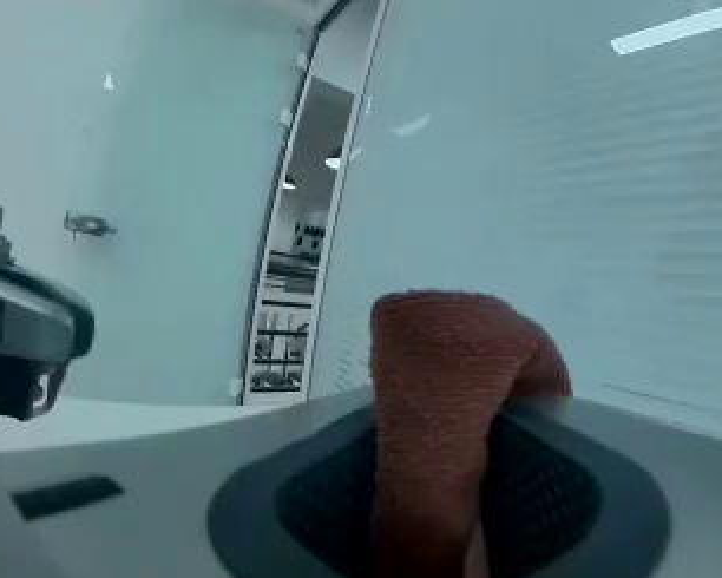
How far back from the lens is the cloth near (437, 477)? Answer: 7.8 centimetres or so.
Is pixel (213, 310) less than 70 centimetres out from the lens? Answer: no
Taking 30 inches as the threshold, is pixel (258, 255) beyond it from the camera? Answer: yes
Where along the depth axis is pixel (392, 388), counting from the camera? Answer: Around 7.9 centimetres.
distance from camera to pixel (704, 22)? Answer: Roughly 20.7 centimetres from the viewpoint.
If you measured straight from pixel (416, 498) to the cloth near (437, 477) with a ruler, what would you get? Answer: My estimate is 0.8 centimetres.
